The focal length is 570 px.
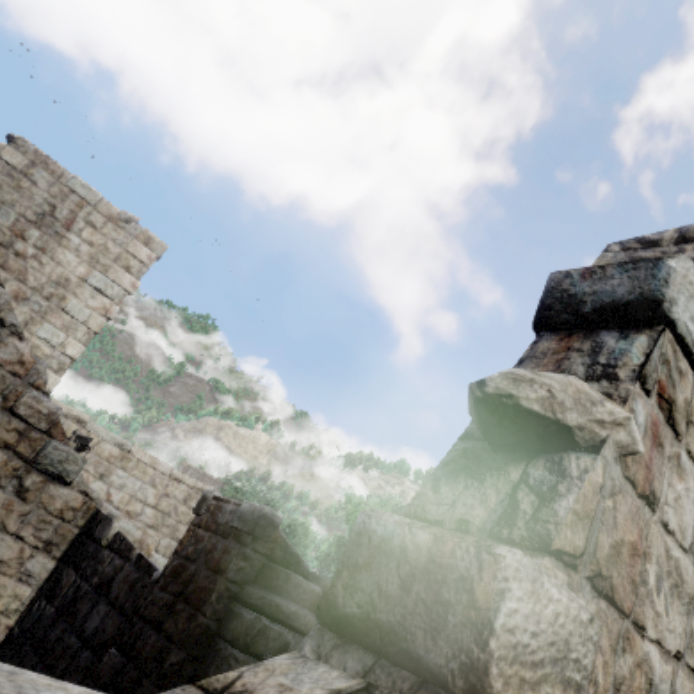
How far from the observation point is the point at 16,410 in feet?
30.2

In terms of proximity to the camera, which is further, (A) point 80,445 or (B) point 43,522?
(A) point 80,445

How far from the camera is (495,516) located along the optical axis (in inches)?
87.2

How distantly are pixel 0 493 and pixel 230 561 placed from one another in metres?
5.17

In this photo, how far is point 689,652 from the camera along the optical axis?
2.74 metres

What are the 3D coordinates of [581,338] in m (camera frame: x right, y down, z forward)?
(1.31, -0.05, 3.06)

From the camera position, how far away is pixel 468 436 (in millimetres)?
2772

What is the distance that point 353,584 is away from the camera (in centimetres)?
217

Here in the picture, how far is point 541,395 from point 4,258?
1422cm

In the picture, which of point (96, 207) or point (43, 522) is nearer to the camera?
point (43, 522)

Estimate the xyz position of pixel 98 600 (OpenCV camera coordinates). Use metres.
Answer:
(-3.16, 3.26, 7.86)

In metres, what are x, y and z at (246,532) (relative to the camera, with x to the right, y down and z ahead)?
(-0.97, 1.84, 5.89)

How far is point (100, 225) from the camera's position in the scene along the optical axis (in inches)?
580

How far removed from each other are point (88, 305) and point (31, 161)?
3.67m

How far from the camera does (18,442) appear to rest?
926cm

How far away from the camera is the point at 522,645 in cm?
176

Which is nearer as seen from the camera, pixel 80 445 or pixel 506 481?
pixel 506 481

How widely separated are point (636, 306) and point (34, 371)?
9.14m

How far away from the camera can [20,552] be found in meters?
9.22

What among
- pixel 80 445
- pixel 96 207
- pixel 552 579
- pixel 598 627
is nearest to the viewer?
pixel 552 579

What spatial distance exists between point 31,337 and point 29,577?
618 centimetres

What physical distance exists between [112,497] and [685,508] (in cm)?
1470

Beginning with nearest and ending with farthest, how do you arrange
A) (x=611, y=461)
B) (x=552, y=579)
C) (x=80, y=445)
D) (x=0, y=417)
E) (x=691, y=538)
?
(x=552, y=579), (x=611, y=461), (x=691, y=538), (x=0, y=417), (x=80, y=445)
